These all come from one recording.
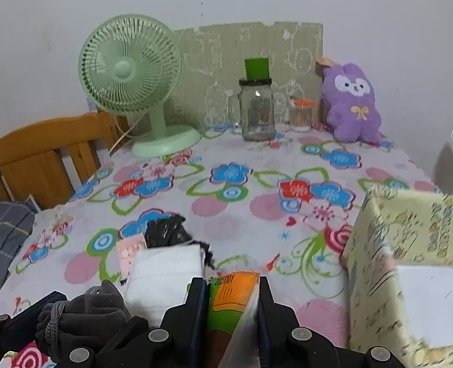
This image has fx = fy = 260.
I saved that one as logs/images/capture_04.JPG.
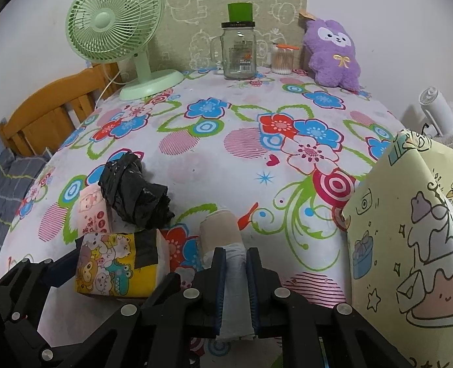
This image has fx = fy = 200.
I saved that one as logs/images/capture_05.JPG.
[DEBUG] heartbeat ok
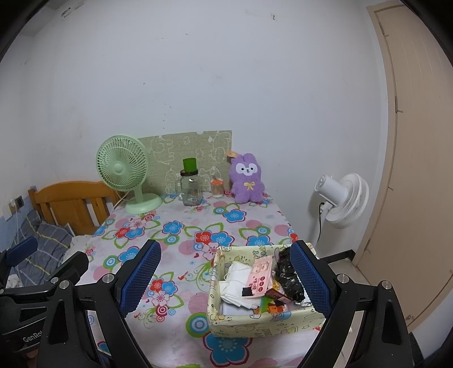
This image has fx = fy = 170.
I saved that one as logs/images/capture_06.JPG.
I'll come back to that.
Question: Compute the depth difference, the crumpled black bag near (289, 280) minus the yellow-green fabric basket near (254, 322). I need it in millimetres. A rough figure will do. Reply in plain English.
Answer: The front-to-back separation from the yellow-green fabric basket near (254, 322) back to the crumpled black bag near (289, 280) is 76 mm.

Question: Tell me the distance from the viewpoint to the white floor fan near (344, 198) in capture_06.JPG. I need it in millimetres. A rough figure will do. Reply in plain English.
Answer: Looking through the camera, the white floor fan near (344, 198) in capture_06.JPG is about 680 mm away.

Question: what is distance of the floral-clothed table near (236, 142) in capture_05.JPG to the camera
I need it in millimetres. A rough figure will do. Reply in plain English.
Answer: In camera coordinates, the floral-clothed table near (236, 142) in capture_05.JPG has a depth of 239 mm.

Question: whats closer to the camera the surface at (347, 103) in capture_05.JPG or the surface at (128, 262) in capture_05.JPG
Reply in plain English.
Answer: The surface at (347, 103) in capture_05.JPG and the surface at (128, 262) in capture_05.JPG differ in depth, and the closer of them is the surface at (128, 262) in capture_05.JPG.

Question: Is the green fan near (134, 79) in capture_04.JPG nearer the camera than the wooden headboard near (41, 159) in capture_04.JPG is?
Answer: Yes

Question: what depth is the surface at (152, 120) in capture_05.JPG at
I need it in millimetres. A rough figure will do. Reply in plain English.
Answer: From the lens, the surface at (152, 120) in capture_05.JPG is about 308 mm away.

